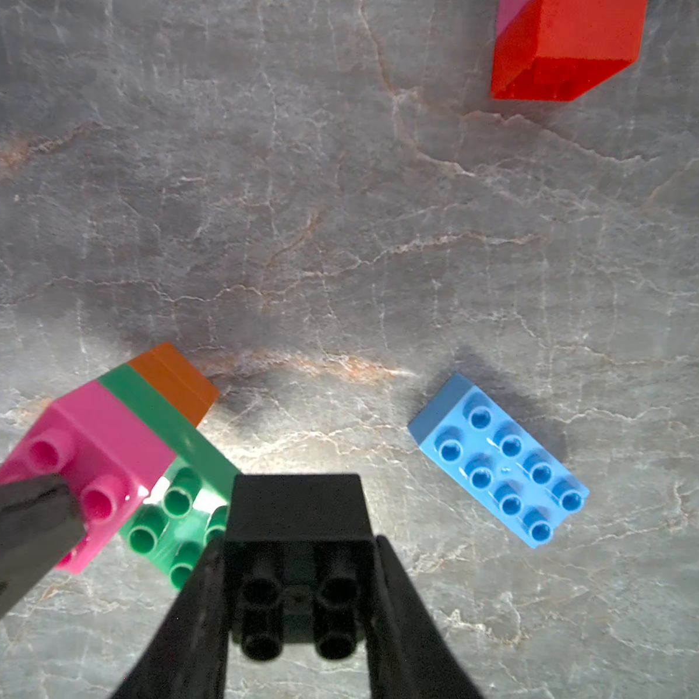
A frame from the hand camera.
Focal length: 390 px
Prompt: With the gripper opened to 1.7 centimetres, will the light blue brick at (495,459) fit between the fingers?
Response: no

Prompt: Which has the lower depth value, the desk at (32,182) or the black brick at (295,508)? Answer in a sentence.
Response: Between the desk and the black brick at (295,508), the lens is nearest to the black brick.

Prompt: I need the actual distance from the desk to the black brick at (295,508), not the on-screen one. Give it in cm. Answer in a sentence.
Response: Measured point to point, the desk and the black brick at (295,508) are 15.8 centimetres apart.

